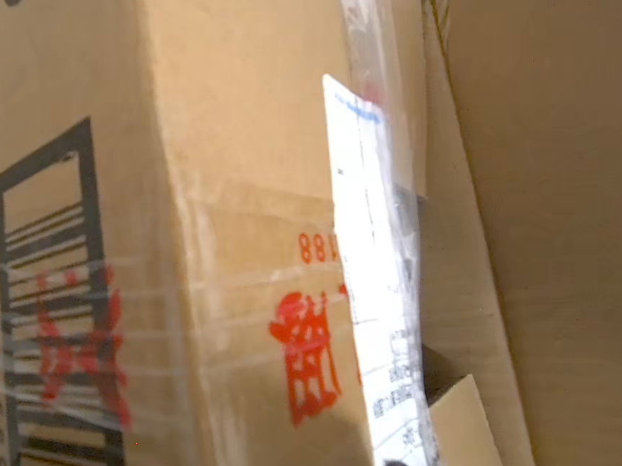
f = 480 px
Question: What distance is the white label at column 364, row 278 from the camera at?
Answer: Approximately 4.5 inches.

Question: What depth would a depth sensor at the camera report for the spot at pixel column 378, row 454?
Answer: That's 4.2 inches.

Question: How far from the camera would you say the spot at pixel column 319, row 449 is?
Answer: Estimated at 3.4 inches.

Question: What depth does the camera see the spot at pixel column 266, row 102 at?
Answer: 3.6 inches or so.

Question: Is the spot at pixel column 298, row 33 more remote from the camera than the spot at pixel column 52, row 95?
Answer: Yep

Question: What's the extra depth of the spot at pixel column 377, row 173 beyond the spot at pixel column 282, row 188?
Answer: About 1.7 inches further away.

